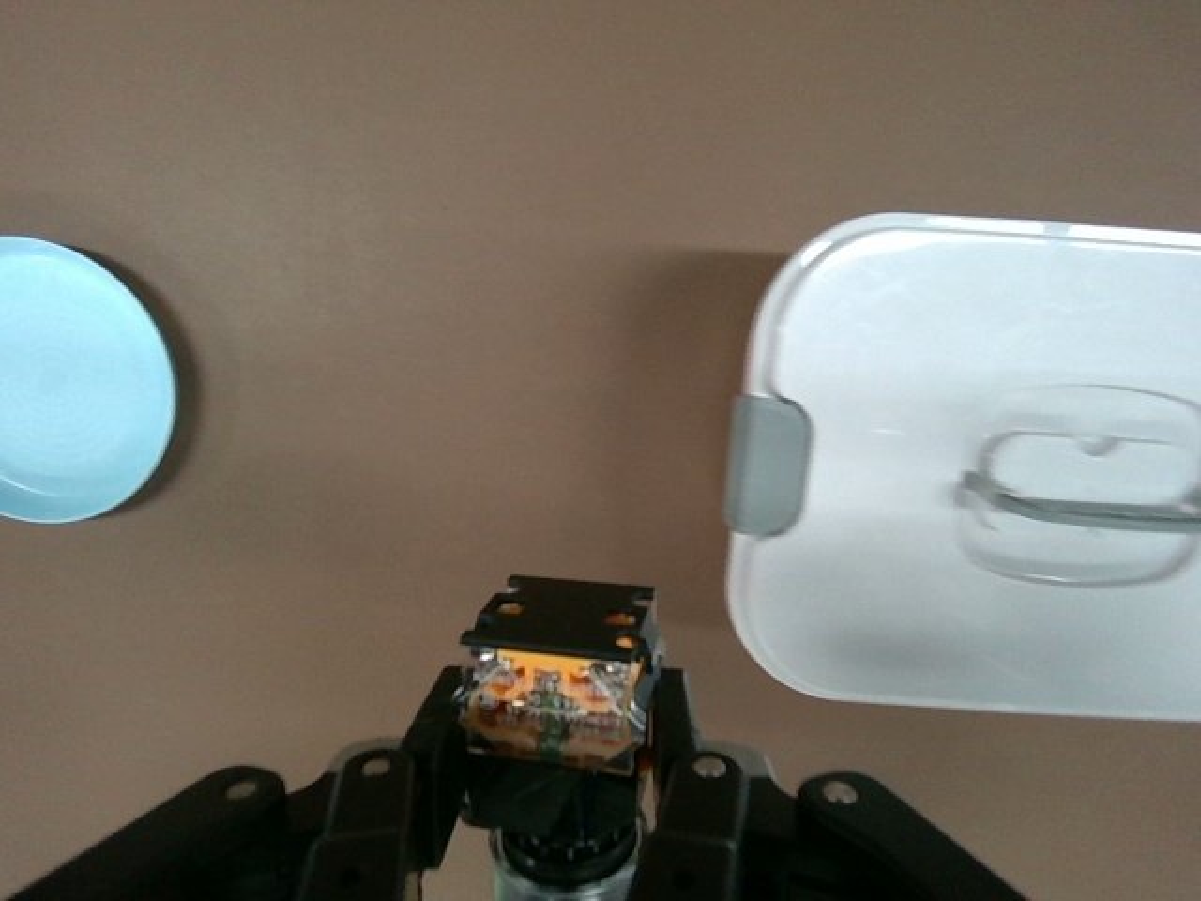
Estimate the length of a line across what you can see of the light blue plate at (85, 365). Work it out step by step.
Physical size: about 16.9 cm
Edge pixels: (88, 259), (88, 517)
Size in pixels = 517 - 259 = 258 px
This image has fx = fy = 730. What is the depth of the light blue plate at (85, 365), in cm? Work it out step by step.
Depth = focal length * physical size / size in pixels = 730 * 16.9 / 258 = 47.8 cm
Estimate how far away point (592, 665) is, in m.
0.13
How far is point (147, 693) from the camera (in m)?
0.53
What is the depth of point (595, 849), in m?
0.14
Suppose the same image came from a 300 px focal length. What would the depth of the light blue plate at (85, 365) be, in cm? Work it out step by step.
Depth = focal length * physical size / size in pixels = 300 * 16.9 / 258 = 19.7 cm
